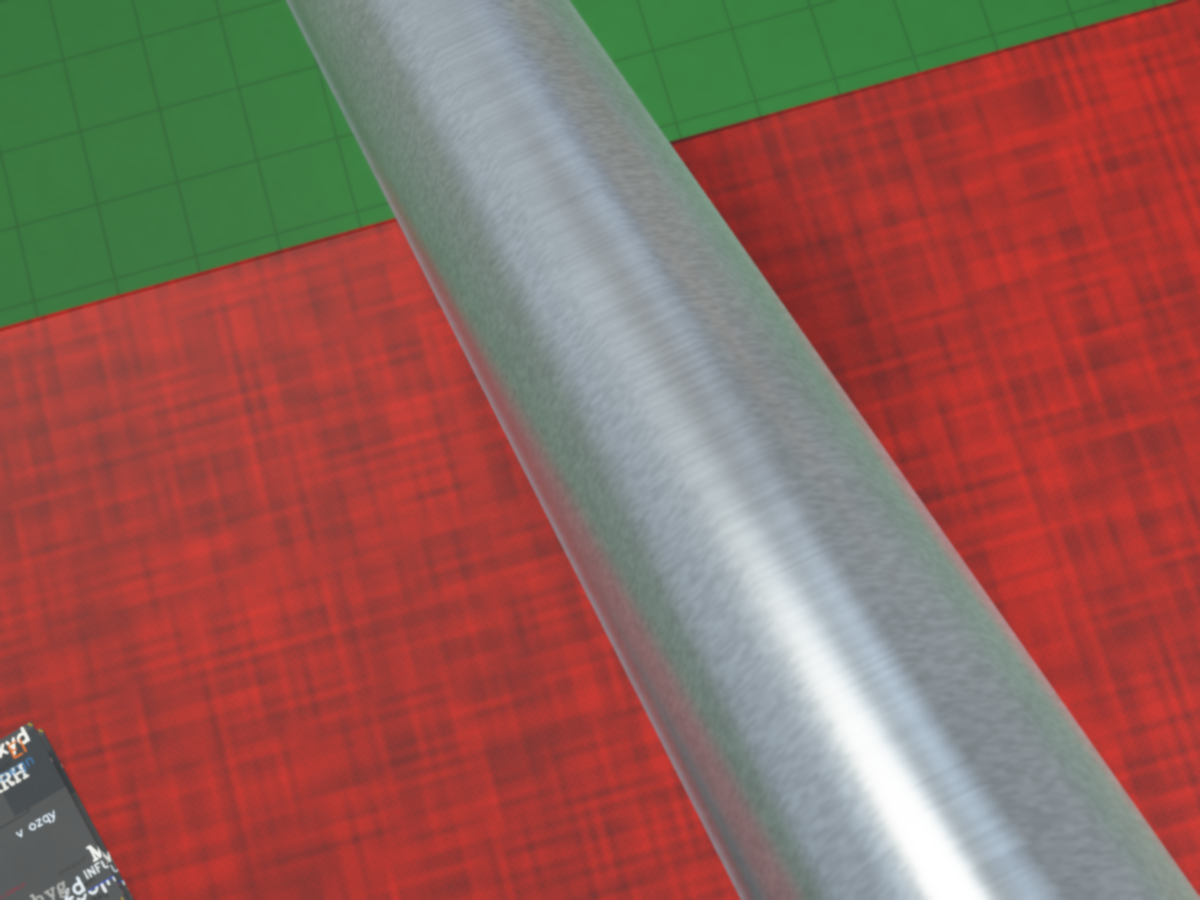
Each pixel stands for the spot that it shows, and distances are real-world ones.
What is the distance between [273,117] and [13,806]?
82.3cm

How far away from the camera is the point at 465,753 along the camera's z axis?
0.590m

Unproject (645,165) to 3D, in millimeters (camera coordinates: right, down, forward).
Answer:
(7, -42, 343)

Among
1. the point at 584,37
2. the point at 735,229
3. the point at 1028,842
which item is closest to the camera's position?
the point at 1028,842

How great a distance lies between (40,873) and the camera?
57.6cm

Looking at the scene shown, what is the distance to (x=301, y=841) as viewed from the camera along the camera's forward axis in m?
0.586

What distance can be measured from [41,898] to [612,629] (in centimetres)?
31.9

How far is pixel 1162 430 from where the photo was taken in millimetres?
605

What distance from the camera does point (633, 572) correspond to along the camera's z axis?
0.957 feet

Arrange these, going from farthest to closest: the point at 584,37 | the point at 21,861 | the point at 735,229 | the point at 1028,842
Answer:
the point at 735,229 → the point at 21,861 → the point at 584,37 → the point at 1028,842

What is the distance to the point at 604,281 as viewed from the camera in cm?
32.1

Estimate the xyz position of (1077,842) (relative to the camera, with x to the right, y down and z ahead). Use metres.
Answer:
(0.049, 0.040, 0.241)

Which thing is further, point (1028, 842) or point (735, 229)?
point (735, 229)

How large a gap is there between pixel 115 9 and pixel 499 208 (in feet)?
3.582

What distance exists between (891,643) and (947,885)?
33 mm

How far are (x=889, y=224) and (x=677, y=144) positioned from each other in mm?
61

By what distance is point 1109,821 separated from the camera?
0.806ft

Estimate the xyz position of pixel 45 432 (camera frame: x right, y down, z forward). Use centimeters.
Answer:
(-14.7, -0.5, 61.9)

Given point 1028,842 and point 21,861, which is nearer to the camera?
point 1028,842

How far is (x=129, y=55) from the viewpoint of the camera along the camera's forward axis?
4.488ft

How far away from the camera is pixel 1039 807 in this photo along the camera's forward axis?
0.802 feet

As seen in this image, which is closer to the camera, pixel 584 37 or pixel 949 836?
pixel 949 836

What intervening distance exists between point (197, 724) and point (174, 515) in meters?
0.056
